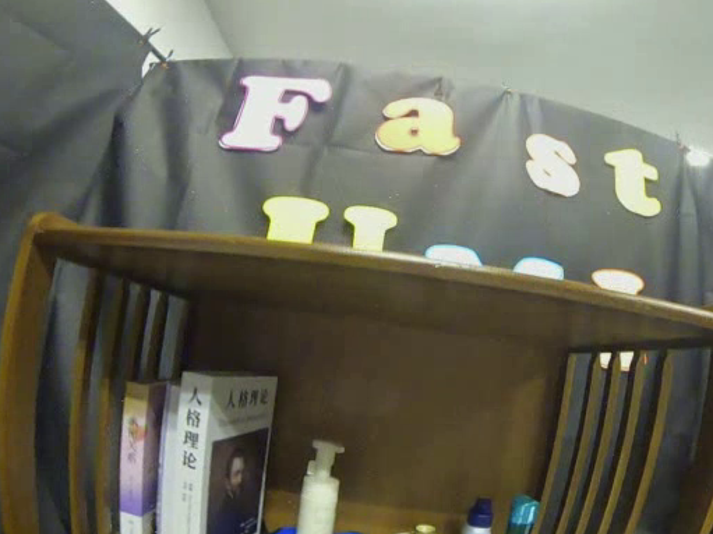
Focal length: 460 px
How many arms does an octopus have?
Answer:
An octopus has eight arms.
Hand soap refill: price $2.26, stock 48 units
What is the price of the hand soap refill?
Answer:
$2.26
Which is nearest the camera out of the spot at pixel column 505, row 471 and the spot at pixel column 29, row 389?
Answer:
I'd say the spot at pixel column 29, row 389.
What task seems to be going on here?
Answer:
No clear task is visible, but the camera seems to be looking over items kept on a shelf.
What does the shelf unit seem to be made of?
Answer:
Brown wood
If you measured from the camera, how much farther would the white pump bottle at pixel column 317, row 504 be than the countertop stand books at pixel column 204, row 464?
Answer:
That's about 3 inches.
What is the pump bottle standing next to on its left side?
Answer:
The pump bottle is to the right of a thick book with a man's portrait on its cover.
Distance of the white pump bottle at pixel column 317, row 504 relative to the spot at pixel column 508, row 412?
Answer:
~12 inches
